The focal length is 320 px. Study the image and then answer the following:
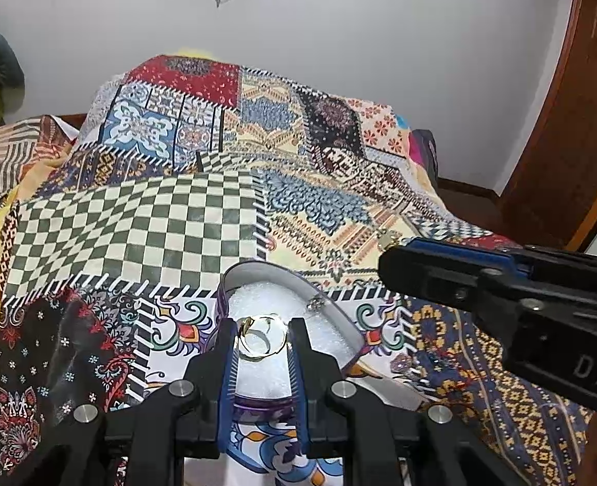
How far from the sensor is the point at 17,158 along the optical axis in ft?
1.904

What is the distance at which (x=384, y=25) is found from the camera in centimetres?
118.7

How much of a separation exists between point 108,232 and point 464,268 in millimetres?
240

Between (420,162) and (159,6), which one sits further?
(159,6)

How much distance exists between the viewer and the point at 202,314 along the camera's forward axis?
0.203m

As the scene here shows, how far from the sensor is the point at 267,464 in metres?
0.137

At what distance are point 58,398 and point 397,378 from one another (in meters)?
0.236

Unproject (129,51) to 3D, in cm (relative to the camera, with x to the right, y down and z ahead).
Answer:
(-71.0, -84.8, 104.8)

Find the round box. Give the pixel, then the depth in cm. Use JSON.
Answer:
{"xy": [337, 320], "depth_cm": 20.2}

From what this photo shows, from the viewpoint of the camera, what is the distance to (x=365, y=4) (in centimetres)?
110.9

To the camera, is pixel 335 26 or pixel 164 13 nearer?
pixel 164 13

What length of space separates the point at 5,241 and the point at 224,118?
448mm

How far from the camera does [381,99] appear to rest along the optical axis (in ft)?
4.806

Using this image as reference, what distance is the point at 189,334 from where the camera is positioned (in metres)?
0.189

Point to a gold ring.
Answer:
(262,341)

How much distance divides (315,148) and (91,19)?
1.220 m

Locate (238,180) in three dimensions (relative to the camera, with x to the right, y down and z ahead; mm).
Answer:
(-58, -62, 303)

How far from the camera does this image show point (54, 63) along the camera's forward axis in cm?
94.6

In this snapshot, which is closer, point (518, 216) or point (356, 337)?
point (356, 337)
